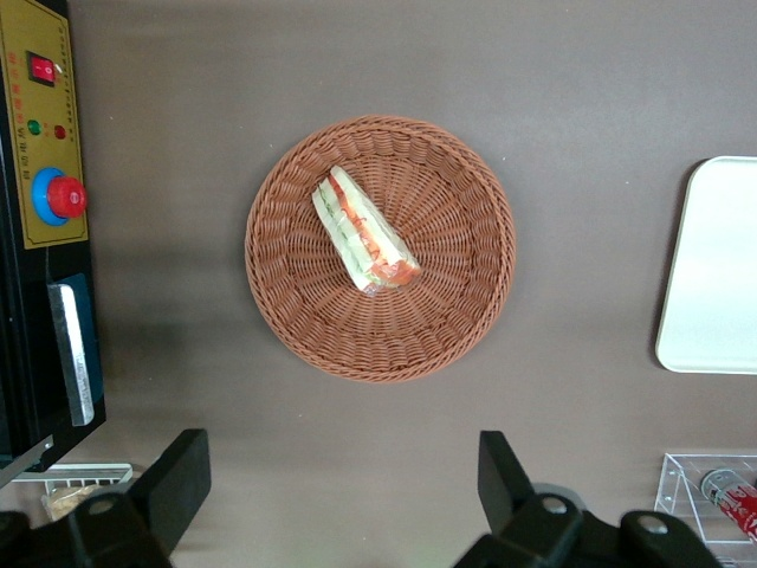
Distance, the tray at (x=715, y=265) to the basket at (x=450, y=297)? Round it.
Around 32 centimeters.
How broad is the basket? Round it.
Around 29 centimeters.
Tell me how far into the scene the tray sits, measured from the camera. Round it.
Around 55 centimeters.
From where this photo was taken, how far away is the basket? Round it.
Around 55 centimeters.
